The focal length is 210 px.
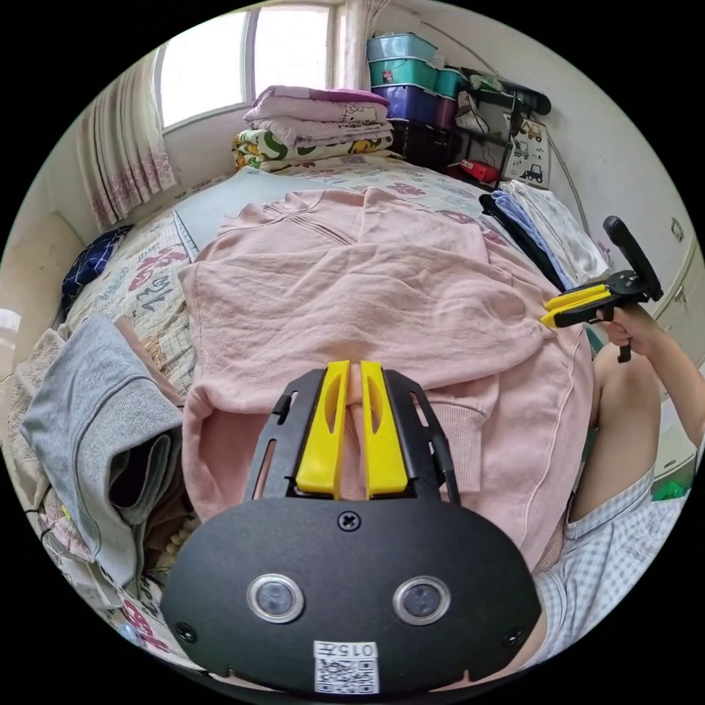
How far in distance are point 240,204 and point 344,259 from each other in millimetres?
586

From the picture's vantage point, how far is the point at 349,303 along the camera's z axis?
9.28 inches

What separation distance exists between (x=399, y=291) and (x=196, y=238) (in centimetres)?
58.0

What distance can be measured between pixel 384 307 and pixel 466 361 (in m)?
0.11

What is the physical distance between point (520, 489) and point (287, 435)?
0.811 ft

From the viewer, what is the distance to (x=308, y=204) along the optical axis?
0.43 meters

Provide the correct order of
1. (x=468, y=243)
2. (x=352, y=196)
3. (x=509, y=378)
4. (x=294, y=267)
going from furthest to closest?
(x=352, y=196), (x=468, y=243), (x=294, y=267), (x=509, y=378)

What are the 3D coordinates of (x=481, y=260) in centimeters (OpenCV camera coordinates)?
(24.4, -19.1, 32.5)

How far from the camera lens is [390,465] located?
0.224 ft

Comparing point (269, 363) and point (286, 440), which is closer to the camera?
point (286, 440)

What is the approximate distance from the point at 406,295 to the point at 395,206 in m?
0.35

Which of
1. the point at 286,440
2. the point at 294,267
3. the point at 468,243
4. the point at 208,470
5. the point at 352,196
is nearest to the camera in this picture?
the point at 286,440

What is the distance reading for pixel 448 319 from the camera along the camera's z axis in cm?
24.3

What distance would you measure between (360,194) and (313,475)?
61.5 centimetres

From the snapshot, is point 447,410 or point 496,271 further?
point 496,271

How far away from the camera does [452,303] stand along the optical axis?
25.6 centimetres

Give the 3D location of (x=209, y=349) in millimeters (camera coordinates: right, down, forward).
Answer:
(-183, -13, 223)

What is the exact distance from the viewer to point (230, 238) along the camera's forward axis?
0.35 meters

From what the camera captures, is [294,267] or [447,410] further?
[294,267]

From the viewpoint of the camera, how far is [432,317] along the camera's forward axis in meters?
0.25

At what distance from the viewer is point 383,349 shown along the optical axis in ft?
0.72

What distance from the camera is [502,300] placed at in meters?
0.26

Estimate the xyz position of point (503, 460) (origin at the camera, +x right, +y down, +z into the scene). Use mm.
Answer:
(158, 106, 170)
